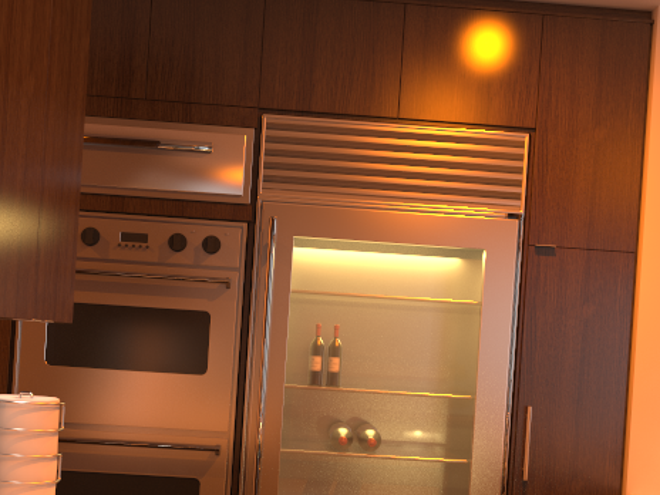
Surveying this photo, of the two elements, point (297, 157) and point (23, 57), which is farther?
point (297, 157)

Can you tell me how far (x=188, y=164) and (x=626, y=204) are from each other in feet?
4.94

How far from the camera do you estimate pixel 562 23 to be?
440cm

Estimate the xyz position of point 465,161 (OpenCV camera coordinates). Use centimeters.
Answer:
(47, -29, 436)

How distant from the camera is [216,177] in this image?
4.32 meters

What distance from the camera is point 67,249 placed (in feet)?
9.58

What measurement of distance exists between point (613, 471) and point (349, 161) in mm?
1405

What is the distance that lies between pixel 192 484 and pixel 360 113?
4.55ft

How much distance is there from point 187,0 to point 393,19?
70 centimetres

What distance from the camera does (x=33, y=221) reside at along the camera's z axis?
2.55 metres

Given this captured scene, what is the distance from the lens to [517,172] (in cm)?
437

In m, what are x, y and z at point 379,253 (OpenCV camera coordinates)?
(0.17, 0.02, 4.32)

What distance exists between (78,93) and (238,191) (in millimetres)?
1380

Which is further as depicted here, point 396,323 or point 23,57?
point 396,323

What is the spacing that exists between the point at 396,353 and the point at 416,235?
0.41 m

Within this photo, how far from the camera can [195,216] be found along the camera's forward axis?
4319 mm

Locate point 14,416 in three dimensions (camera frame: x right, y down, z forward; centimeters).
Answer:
(-67, 36, 267)

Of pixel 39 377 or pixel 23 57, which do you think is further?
pixel 39 377

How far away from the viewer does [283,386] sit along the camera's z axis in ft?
14.0

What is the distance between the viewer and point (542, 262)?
4333mm

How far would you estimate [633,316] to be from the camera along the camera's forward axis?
14.3 feet
